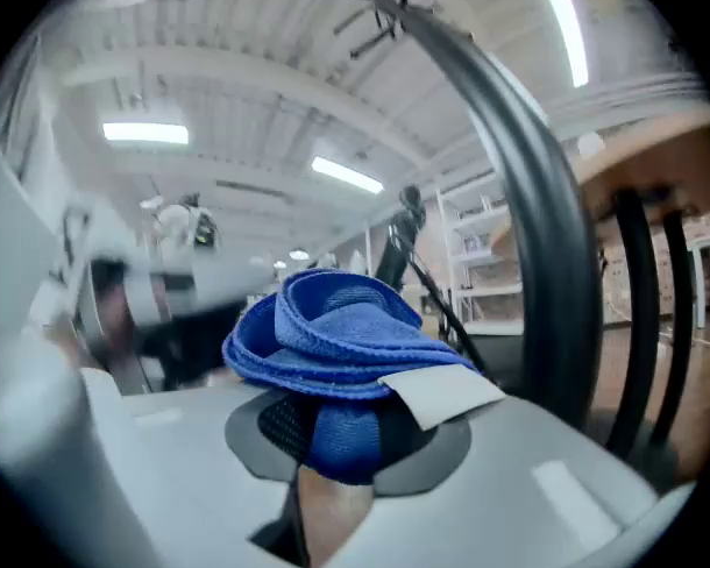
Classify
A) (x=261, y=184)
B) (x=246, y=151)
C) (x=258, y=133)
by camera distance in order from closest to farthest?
(x=258, y=133), (x=246, y=151), (x=261, y=184)

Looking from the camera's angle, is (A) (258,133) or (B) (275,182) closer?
(A) (258,133)

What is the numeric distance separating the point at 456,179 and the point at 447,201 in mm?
702

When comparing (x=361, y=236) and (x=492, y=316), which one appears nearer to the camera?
(x=492, y=316)

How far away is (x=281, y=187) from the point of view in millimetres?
2696

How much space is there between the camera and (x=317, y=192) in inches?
120.44

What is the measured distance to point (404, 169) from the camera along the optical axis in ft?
8.897

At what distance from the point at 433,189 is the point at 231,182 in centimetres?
337.4

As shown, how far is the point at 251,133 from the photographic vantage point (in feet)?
5.649

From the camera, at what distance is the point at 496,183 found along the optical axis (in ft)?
4.775

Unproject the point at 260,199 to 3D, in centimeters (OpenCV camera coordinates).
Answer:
(-179.1, -158.5, 289.7)

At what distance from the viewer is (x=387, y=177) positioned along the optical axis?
116.40 inches

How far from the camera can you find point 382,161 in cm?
252.9

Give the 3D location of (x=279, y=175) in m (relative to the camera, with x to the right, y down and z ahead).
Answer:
(-1.319, -1.904, 2.657)

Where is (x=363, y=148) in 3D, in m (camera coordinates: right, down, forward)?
(0.131, -2.033, 2.248)

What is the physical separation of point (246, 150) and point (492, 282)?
3.883 meters

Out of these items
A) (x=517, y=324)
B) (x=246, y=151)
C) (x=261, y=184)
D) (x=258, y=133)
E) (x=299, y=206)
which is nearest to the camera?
(x=517, y=324)

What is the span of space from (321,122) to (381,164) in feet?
4.025

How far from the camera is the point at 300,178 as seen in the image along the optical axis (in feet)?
9.376

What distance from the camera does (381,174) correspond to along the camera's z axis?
285.2 cm

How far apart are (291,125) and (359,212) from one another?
2.331 m

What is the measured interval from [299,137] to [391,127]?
49.27 inches
